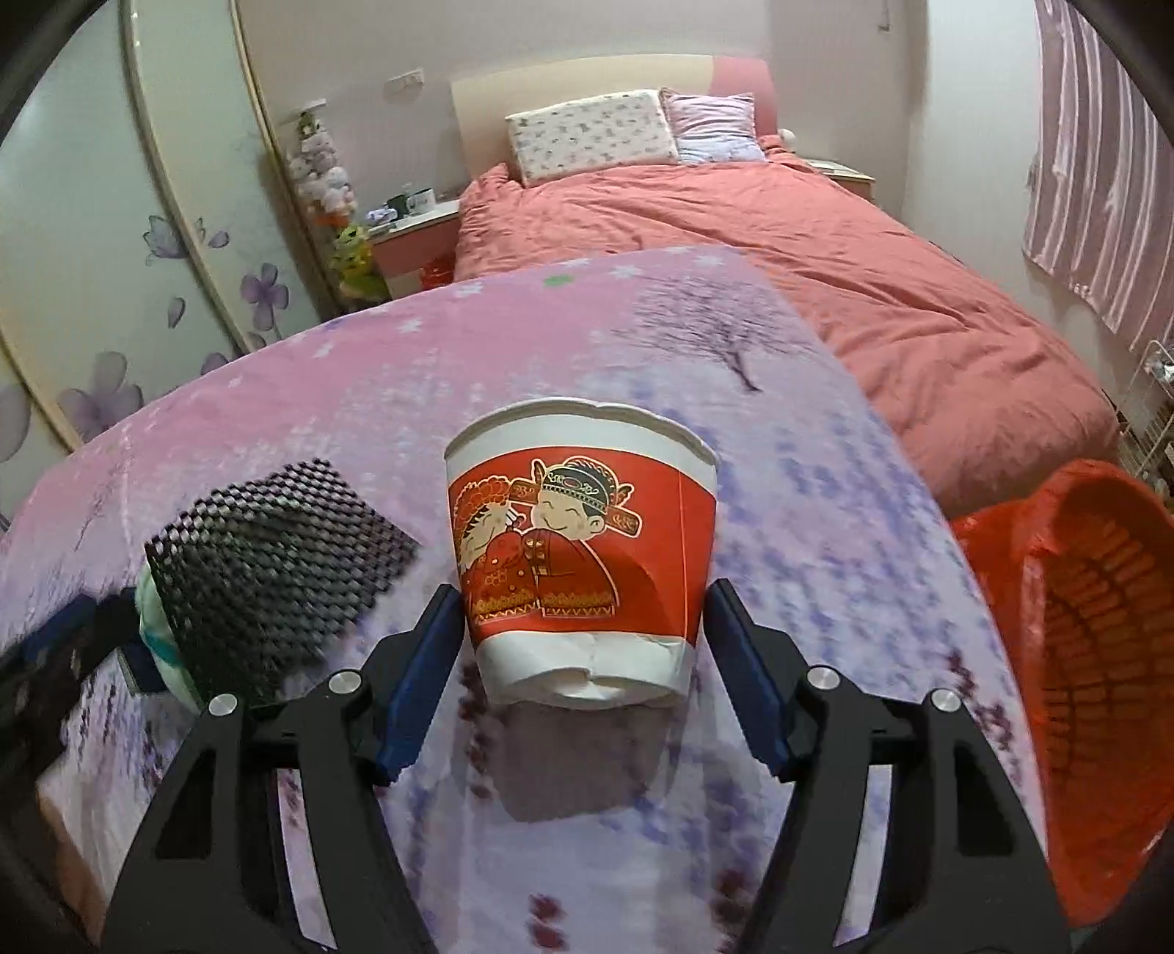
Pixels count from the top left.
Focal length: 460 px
Prompt: Does the orange-and-white crushed paper cup at (580, 508) measure less than 6 in from side to side? Return a boolean.
Response: True

Prompt: Find the distance between the orange-and-white crushed paper cup at (580, 508) and the camera. No need to be exact.
Response: 4 in.

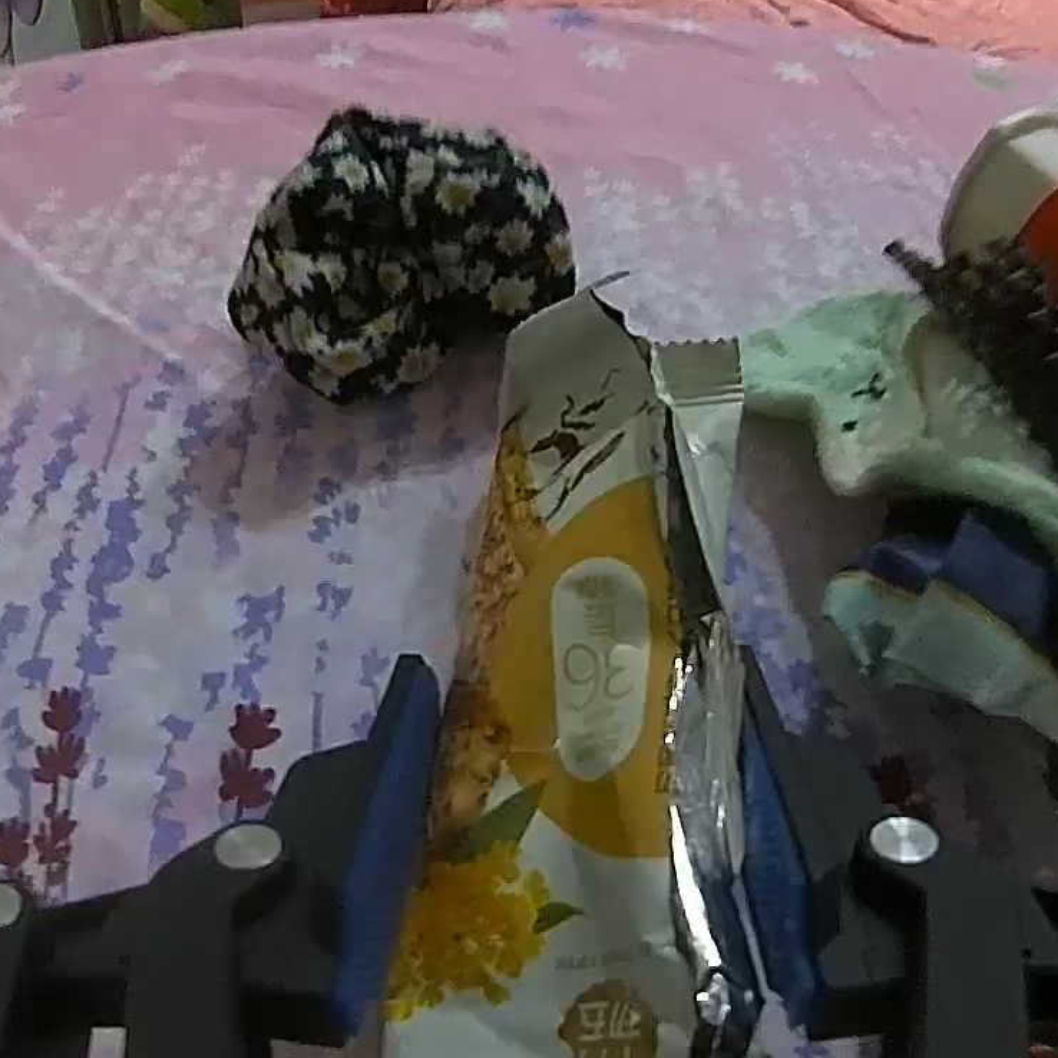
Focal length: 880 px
Prompt: Does the black floral cloth at (404, 241) measure less than 1.9 in from side to side? Return a boolean.
Response: False

Prompt: Find the distance between the black floral cloth at (404, 241) and the camera. No need to be exact.
Response: 7 in.

